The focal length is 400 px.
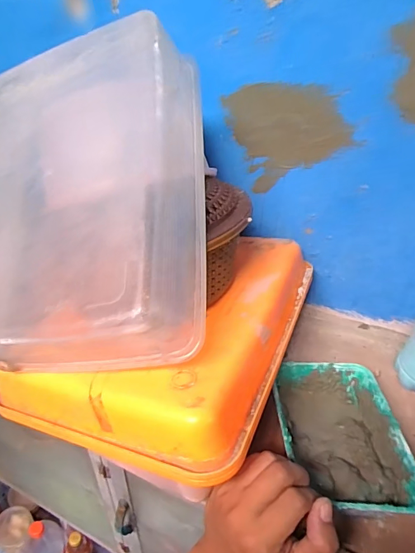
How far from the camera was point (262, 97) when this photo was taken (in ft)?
1.55

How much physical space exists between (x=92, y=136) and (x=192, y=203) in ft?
0.32

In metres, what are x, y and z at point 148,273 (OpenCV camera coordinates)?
(-0.040, -0.001, 0.260)

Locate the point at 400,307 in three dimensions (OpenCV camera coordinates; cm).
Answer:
(24.6, 4.3, 54.6)

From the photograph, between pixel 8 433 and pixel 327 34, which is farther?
pixel 8 433

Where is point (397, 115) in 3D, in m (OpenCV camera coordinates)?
(0.186, -0.159, 0.433)

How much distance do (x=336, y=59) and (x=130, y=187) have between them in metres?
0.27

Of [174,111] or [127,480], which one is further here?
[127,480]

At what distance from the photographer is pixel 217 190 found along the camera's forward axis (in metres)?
0.41

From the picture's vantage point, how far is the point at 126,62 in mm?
324

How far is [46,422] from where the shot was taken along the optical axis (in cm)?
34.5

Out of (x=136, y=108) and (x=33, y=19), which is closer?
(x=136, y=108)

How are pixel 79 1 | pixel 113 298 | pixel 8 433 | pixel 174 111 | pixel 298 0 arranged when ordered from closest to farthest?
pixel 113 298, pixel 174 111, pixel 298 0, pixel 79 1, pixel 8 433

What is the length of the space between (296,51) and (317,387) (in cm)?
37.0

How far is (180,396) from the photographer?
30.3cm

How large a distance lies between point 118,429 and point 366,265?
374mm

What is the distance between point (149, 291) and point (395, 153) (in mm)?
336

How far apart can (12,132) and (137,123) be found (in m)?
0.13

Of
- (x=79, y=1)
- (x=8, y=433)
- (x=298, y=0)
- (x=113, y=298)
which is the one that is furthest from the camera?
(x=8, y=433)

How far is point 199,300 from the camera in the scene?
318 mm

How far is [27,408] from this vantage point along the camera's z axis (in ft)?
1.17

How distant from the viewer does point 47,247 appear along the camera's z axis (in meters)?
0.29

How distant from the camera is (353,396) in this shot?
483 mm
